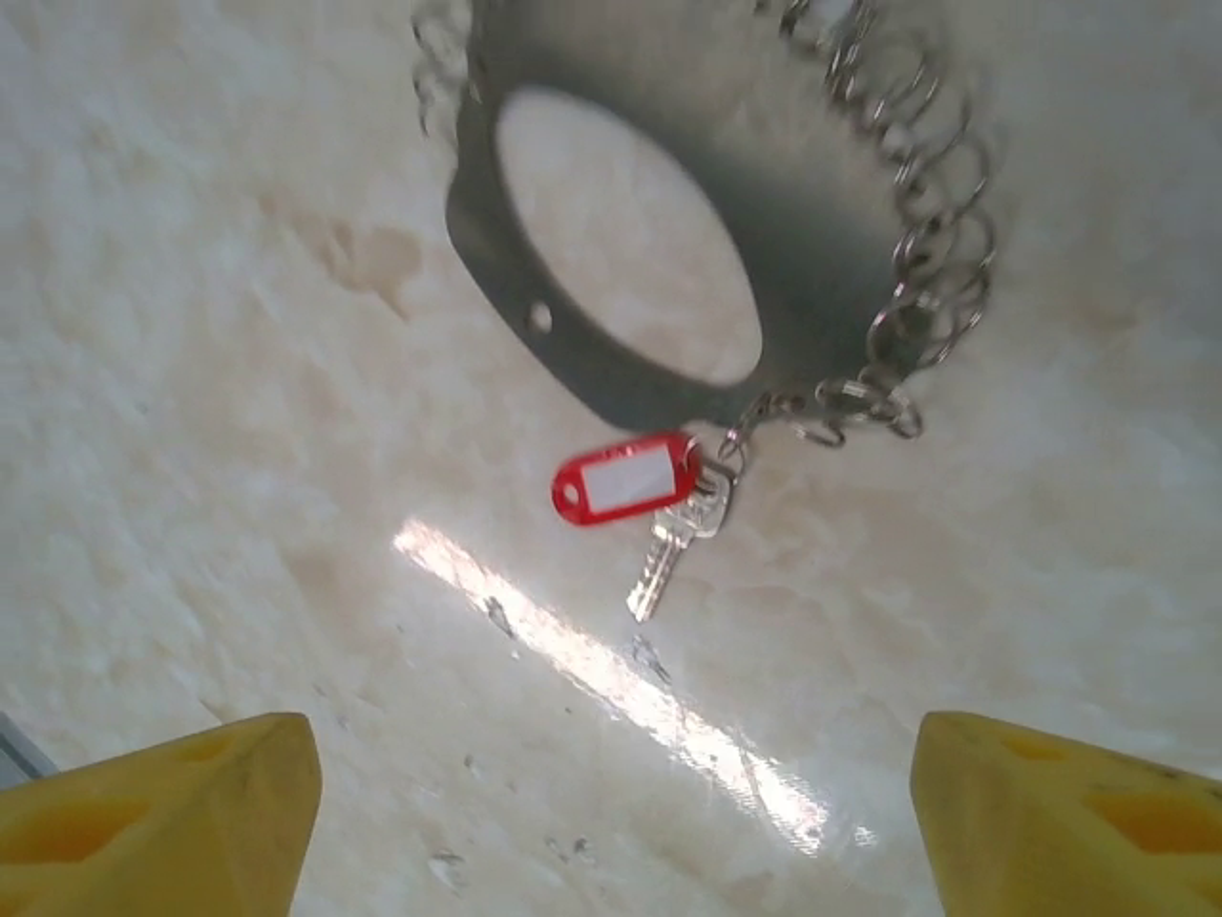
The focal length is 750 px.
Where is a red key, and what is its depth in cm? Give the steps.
Position in the image: (638, 476)
Edges: (552, 498), (699, 461)
Span in the image = sqrt((699 - 552)^2 + (498 - 461)^2) = 152 px
Physical span ≈ 4.9 cm
Distance = focal length * physical span / span in the image = 750 * 4.9 / 152 = 24.2 cm
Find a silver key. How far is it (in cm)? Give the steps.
Position in the image: (697, 516)
Edges: (626, 600), (727, 470)
Span in the image = sqrt((727 - 626)^2 + (600 - 470)^2) = 165 px
Physical span ≈ 5.1 cm
Distance = focal length * physical span / span in the image = 750 * 5.1 / 165 = 23.2 cm
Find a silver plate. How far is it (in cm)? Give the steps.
Position in the image: (707, 77)
Edges: (447, 214), (894, 214)
Span in the image = 894 - 447 = 447 px
Physical span ≈ 13.8 cm
Distance = focal length * physical span / span in the image = 750 * 13.8 / 447 = 23.2 cm
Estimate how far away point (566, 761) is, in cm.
24.6
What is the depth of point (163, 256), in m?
0.293
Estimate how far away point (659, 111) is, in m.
0.219
